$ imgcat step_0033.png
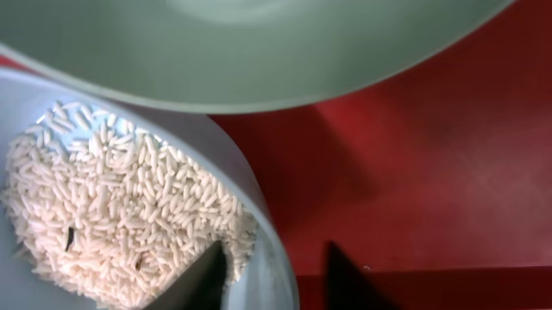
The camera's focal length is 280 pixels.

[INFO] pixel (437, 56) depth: 0.09 m.
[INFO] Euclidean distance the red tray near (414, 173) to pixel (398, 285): 0.06 m.
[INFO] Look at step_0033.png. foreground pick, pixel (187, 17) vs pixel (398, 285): Pixel (187, 17).
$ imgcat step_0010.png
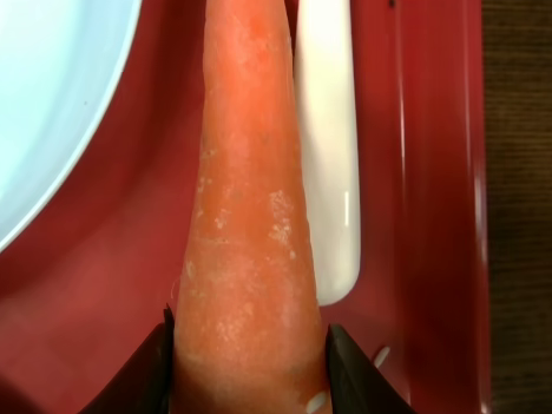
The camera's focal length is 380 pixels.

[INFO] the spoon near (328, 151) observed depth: 0.10 m.
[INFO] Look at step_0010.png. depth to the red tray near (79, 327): 0.10 m.
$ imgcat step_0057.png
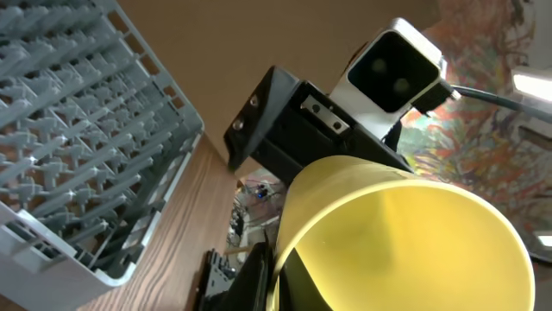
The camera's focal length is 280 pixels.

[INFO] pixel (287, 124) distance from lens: 0.20 m.
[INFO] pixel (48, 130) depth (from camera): 0.41 m.
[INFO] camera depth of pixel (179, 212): 0.62 m.
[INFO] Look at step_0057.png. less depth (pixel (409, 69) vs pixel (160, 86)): Pixel (409, 69).
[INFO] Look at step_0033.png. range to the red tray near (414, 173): 0.11 m.
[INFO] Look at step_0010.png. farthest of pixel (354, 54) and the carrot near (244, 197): Pixel (354, 54).
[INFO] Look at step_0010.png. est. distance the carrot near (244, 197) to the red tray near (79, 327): 0.06 m.
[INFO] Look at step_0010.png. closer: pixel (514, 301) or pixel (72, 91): Pixel (72, 91).
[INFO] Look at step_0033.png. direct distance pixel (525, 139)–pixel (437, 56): 0.05 m.
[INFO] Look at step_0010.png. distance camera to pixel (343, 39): 0.10 m.
